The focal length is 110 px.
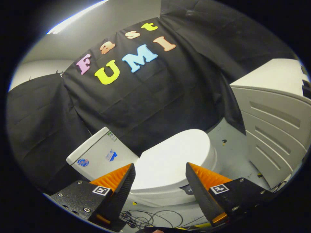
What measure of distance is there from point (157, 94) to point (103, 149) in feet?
2.716

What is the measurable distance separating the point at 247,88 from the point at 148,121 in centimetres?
100.6

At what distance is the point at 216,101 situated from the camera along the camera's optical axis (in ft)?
3.374

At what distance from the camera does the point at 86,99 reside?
1162 mm

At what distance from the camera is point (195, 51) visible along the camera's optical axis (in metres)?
0.897

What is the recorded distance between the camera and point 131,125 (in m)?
1.172

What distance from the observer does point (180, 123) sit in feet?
3.631

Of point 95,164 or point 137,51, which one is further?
point 137,51

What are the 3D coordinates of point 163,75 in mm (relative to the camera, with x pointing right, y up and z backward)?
(82, 503, -1056)

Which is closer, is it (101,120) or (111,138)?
(111,138)

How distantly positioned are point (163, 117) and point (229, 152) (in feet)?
2.445

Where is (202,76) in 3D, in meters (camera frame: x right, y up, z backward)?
(0.502, 0.510, -0.997)

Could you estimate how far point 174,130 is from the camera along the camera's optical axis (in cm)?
113.0

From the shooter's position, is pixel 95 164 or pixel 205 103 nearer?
pixel 95 164

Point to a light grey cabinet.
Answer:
(275, 129)

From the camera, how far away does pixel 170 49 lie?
3.265ft

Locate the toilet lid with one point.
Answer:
(172, 158)

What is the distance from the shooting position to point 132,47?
1.061 metres

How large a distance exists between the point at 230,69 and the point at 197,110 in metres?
0.603
